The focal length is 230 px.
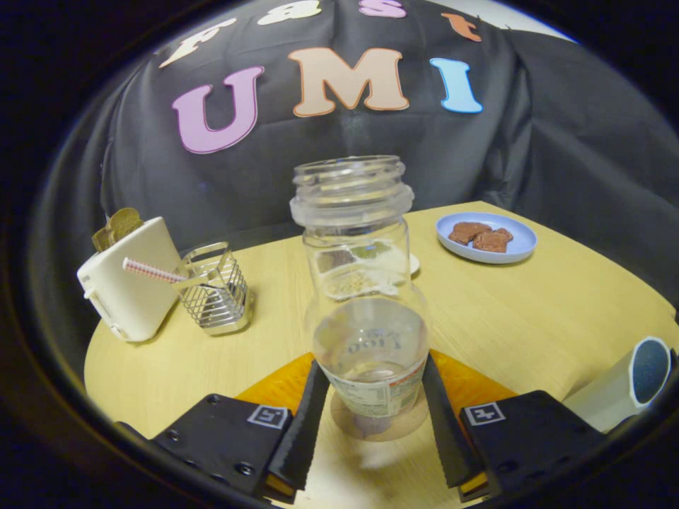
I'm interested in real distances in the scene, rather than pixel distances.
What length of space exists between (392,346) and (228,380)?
0.200m

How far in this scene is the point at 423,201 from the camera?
26.98 inches

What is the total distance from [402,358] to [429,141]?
2.354 feet

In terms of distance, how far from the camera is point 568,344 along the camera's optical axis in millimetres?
146

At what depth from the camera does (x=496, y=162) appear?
0.675m

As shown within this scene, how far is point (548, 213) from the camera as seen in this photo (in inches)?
26.03

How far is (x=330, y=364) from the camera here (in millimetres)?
94

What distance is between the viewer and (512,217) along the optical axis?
0.489 meters

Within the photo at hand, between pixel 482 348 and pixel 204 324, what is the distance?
0.315 meters

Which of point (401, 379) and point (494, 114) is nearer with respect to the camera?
point (401, 379)

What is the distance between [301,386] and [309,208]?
3.75 inches

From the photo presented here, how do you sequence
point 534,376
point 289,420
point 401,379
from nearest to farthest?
point 289,420 → point 401,379 → point 534,376

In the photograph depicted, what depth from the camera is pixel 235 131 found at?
469 mm

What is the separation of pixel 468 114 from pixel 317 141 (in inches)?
20.71

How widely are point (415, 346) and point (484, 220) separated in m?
0.475

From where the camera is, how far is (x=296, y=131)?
0.509 m

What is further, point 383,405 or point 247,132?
point 247,132

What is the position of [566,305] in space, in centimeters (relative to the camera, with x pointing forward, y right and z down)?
(19.9, 31.0, 8.1)

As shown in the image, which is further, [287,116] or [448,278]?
[287,116]

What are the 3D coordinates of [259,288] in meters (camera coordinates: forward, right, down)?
(0.323, -0.118, 0.055)

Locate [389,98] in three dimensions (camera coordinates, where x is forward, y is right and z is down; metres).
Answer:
(0.503, 0.113, -0.509)

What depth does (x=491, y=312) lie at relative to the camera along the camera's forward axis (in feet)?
0.740

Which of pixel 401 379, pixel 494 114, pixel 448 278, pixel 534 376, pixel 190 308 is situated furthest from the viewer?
pixel 494 114
